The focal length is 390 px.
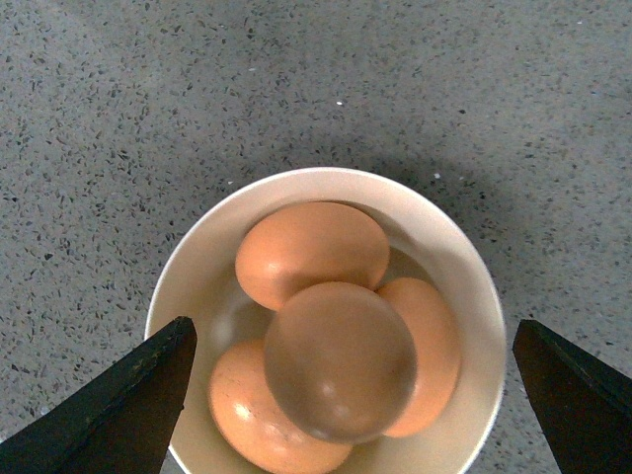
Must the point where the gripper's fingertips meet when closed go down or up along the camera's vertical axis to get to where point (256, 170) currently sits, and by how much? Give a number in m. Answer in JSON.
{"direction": "up", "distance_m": 0.055}

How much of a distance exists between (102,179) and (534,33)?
22.2cm

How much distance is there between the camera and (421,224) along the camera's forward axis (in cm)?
13.9

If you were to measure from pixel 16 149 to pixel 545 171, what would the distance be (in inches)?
9.67

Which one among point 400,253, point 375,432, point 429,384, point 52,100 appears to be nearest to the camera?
point 375,432

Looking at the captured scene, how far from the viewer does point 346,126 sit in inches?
7.22

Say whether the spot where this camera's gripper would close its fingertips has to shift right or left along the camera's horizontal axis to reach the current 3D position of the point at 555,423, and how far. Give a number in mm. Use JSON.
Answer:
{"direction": "right", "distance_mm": 44}

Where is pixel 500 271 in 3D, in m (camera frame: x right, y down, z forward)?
(0.084, 0.013, 0.179)

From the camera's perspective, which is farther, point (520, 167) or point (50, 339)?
point (520, 167)

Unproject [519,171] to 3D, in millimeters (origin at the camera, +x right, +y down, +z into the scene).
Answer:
(97, -34, 186)

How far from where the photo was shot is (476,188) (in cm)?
18.3

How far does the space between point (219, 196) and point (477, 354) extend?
123 mm

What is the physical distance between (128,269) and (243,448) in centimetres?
9.1

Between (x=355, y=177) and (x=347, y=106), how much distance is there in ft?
0.221

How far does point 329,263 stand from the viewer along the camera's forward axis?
131 millimetres

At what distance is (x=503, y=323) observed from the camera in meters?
0.129

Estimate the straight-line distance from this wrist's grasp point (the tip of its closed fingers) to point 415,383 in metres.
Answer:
0.022

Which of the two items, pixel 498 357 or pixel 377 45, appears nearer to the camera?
pixel 498 357

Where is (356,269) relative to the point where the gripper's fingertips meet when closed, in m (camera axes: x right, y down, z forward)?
(0.006, -0.013, 0.033)

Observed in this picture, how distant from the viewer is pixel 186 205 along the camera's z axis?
0.175 m

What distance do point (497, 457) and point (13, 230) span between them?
23.3 centimetres

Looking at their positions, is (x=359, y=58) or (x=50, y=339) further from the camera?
(x=359, y=58)

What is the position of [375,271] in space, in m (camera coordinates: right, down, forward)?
(0.021, 0.010, 0.138)

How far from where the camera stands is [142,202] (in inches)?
6.89

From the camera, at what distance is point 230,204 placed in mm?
130

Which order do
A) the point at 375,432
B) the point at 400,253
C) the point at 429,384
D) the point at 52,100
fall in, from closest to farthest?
the point at 375,432 < the point at 429,384 < the point at 400,253 < the point at 52,100

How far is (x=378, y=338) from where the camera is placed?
97 mm
